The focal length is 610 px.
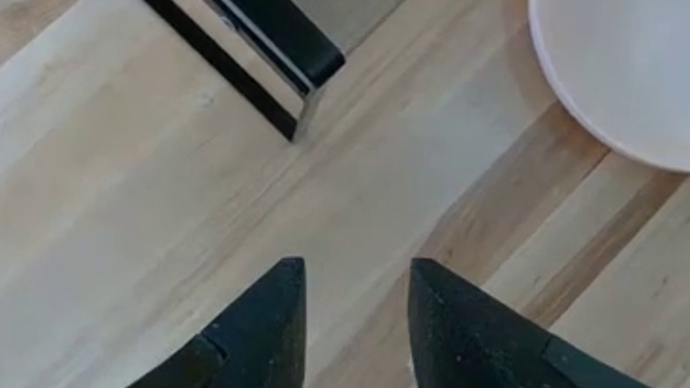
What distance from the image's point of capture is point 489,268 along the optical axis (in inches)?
13.64

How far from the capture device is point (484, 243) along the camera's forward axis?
1.139 ft

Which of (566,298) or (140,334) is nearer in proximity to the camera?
(140,334)

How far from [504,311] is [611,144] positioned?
0.292 meters

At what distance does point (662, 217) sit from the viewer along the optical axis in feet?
1.199

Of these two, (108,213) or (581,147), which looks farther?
(581,147)

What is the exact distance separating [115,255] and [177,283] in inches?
1.41

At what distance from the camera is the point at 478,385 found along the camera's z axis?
0.076 meters

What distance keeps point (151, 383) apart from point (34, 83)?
0.301m

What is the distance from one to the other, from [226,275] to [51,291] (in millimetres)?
90

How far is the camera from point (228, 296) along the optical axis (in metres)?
0.322

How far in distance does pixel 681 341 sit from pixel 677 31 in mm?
183

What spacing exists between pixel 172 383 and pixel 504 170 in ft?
1.019

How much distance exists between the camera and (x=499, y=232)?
1.145 feet

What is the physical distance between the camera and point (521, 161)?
1.160 feet

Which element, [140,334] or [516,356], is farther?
[140,334]

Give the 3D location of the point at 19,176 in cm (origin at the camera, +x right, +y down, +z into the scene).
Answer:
(-17.1, -0.9, 30.9)

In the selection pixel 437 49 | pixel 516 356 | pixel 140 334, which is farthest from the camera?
pixel 437 49

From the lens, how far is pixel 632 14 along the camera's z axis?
37.0cm

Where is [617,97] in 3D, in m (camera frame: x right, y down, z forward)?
(0.159, -0.057, 0.363)

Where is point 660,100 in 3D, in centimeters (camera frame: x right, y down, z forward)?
(18.6, -5.5, 36.8)

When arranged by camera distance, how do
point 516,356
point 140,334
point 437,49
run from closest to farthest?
point 516,356 → point 140,334 → point 437,49

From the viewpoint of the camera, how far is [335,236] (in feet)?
1.096
